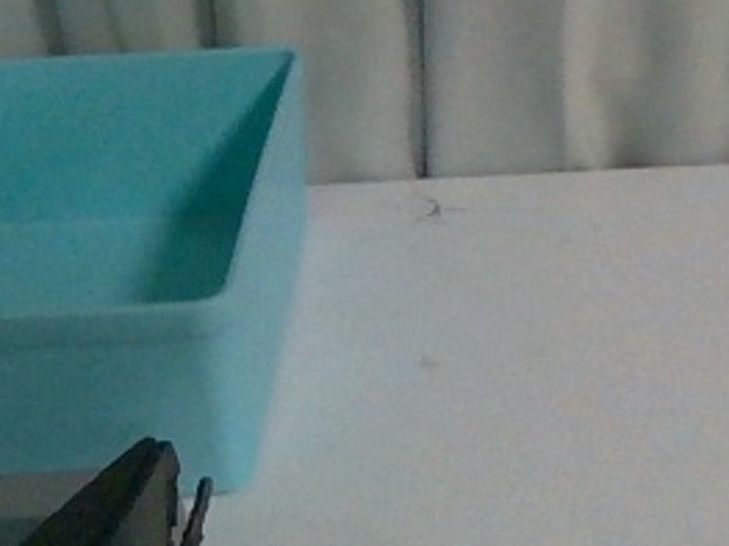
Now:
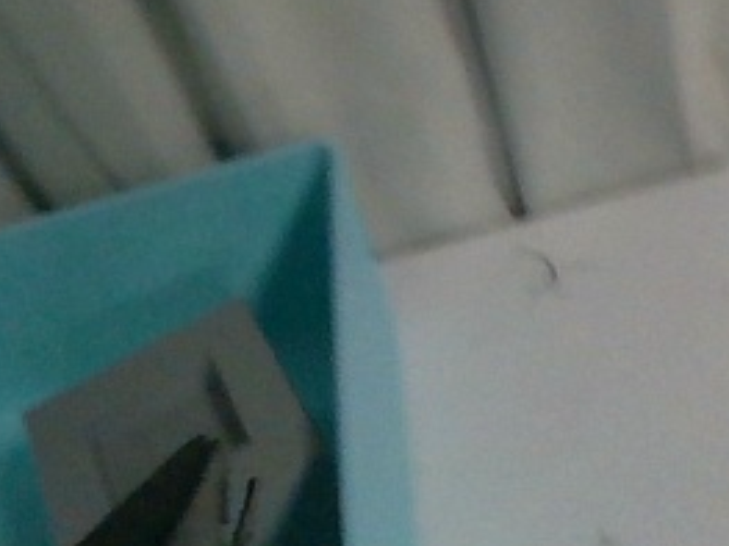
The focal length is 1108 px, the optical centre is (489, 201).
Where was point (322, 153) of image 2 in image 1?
[286, 57]
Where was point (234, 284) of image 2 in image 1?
[189, 152]
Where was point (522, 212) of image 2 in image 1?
[425, 174]
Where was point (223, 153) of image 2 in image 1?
[210, 46]
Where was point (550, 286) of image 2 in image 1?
[431, 216]
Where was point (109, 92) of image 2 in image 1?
out of view
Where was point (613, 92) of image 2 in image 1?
[513, 81]
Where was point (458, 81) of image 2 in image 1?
[399, 43]
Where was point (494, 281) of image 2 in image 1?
[390, 212]
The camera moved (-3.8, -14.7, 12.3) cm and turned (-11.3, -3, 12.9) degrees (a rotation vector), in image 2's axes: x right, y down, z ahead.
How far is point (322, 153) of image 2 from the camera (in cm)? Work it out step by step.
In image 1: (286, 57)
Lens distortion: small
With the camera's turn undone = (286, 57) rotated by (11.3, 3, -12.9) degrees = (285, -125)
Parallax in y = -125 - 153 = -278 px
Pixels from centre = -125 - 201 = -326 px
Depth = (focal length × move down - pixels from centre × move ahead) / parallax = (1108 × (-14.7) - (-326) × 12.3) / (-278) = (-16287.6 - (-4009.8)) / (-278) = -12277.8 / (-278) = 44.2 cm
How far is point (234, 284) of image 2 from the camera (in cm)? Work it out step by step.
In image 1: (189, 152)
Lens distortion: small
With the camera's turn undone = (189, 152) rotated by (11.3, 3, -12.9) degrees = (216, -4)
Parallax in y = -4 - 284 = -288 px
Pixels from centre = -4 - 201 = -205 px
Depth = (focal length × move down - pixels from centre × move ahead) / parallax = (1108 × (-14.7) - (-205) × 12.3) / (-288) = (-16287.6 - (-2521.5)) / (-288) = -13766.1 / (-288) = 47.8 cm
